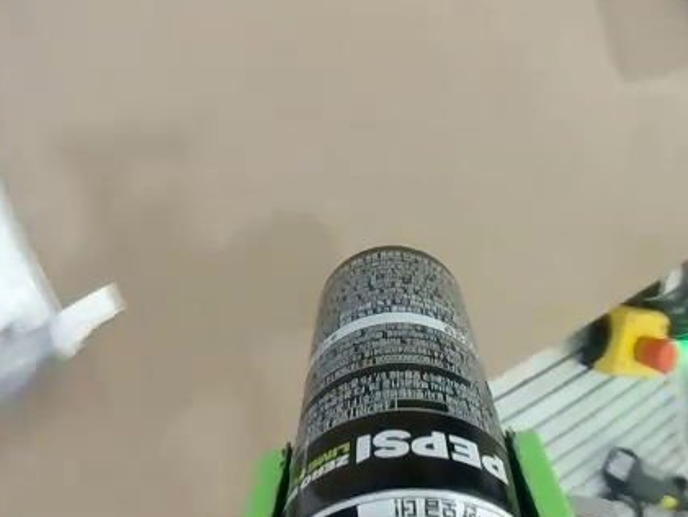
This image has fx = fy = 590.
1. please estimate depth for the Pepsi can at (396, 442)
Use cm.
11.3
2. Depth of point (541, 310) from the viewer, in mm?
433
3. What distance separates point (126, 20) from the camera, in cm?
30.9
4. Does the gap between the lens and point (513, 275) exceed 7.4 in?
Yes.
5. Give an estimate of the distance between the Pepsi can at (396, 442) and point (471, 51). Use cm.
33.9
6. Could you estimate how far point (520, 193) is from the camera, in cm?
41.5
